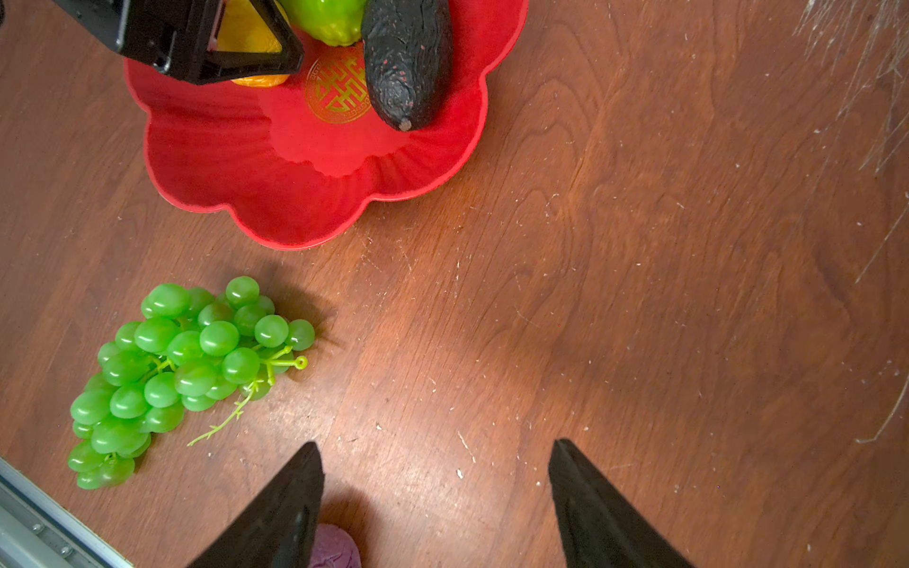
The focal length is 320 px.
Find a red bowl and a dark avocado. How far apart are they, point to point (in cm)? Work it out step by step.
Red bowl: at (289, 155), depth: about 24.2 cm
Dark avocado: at (408, 50), depth: about 17.6 cm
Gap in the image plane: about 10.1 cm
Depth gap = 24.2 - 17.6 = 6.6 cm
Distance = sqrt(gap in the image plane^2 + depth gap^2) = sqrt(10.1^2 + 6.6^2) = 12.1 cm
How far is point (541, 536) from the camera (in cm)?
18.7
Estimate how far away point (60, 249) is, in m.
0.267
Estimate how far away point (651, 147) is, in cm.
20.5
